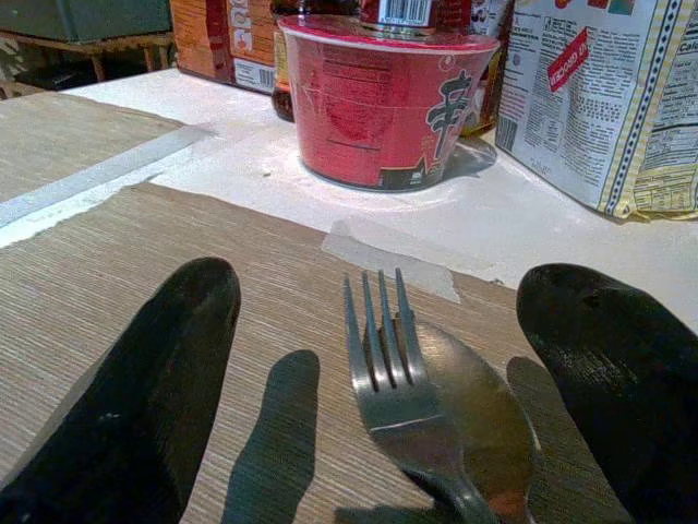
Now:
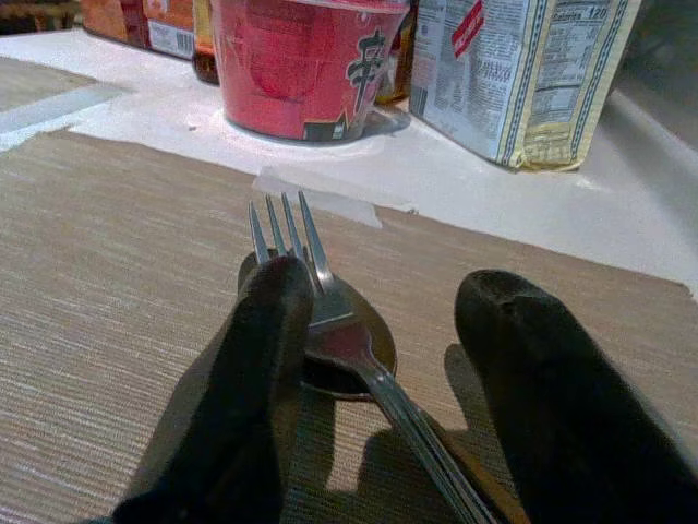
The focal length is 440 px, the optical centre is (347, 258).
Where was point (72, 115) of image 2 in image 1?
[157, 163]
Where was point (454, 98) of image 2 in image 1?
[548, 135]
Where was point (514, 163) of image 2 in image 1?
[620, 213]
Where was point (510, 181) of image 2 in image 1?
[616, 234]
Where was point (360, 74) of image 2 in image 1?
[442, 118]
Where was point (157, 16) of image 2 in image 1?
[242, 55]
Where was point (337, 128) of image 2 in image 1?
[415, 174]
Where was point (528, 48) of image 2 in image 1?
[644, 85]
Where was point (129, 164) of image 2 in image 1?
[201, 221]
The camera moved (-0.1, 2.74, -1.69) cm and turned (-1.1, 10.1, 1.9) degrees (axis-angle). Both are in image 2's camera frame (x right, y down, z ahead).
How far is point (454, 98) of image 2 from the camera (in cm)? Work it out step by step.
In image 1: (548, 135)
Lens distortion: small
With the camera's turn undone = (548, 135) rotated by (1.1, -10.1, -1.9) degrees = (457, 129)
Parallax in y = 129 − 98 = 31 px
Pixels from centre = 129 − 258 = -129 px
Depth = (focal length × move down − pixels from centre × move ahead) ÷ parallax = (440 × 2.74 − (-129) × (-1.69)) ÷ 31 = (1205.6 − 218.01) ÷ 31 = 987.59 ÷ 31 = 31.9 cm
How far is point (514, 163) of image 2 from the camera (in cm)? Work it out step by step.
In image 1: (620, 213)
Lens distortion: small
With the camera's turn undone = (620, 213) rotated by (1.1, -10.1, -1.9) degrees = (521, 202)
Parallax in y = 202 − 163 = 39 px
Pixels from centre = 202 − 258 = -56 px
Depth = (focal length × move down − pixels from centre × move ahead) ÷ parallax = (440 × 2.74 − (-56) × (-1.69)) ÷ 39 = (1205.6 − 94.64) ÷ 39 = 1110.96 ÷ 39 = 28.5 cm
